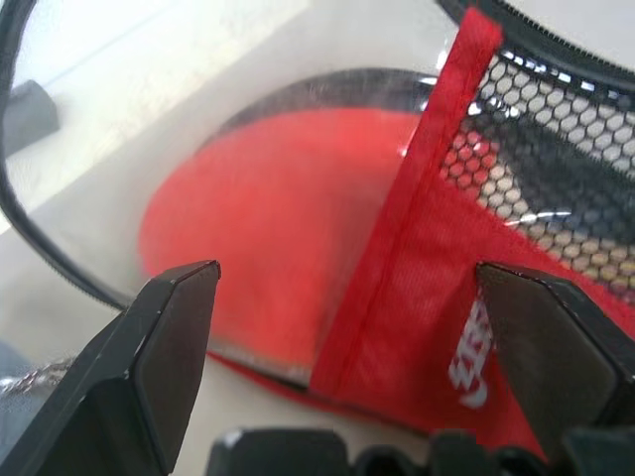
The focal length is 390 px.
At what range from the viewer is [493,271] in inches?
3.75

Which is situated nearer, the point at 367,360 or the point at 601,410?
the point at 601,410

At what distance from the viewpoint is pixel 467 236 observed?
0.10m

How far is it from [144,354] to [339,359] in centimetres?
5.2

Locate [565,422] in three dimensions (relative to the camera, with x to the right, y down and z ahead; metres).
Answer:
(0.045, 0.032, 0.068)

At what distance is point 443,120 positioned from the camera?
0.320 feet

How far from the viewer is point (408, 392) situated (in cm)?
10.0

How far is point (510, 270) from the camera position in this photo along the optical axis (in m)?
0.09

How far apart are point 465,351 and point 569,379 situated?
0.03 meters

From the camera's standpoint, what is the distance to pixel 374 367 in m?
0.10

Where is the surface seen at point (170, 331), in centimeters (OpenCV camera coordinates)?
(-2.6, 1.6, 7.0)

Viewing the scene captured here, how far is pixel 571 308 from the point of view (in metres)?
0.07

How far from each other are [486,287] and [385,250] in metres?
0.03

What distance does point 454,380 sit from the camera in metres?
0.10

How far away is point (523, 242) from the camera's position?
0.10 meters

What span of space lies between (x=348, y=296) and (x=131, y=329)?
0.174ft

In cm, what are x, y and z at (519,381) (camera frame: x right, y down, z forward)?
(4.4, 2.9, 8.2)

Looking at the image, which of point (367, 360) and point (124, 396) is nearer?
point (124, 396)

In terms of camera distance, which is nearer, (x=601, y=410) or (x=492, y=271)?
(x=601, y=410)

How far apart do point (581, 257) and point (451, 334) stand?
50 mm

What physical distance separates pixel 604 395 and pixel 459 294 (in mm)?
42
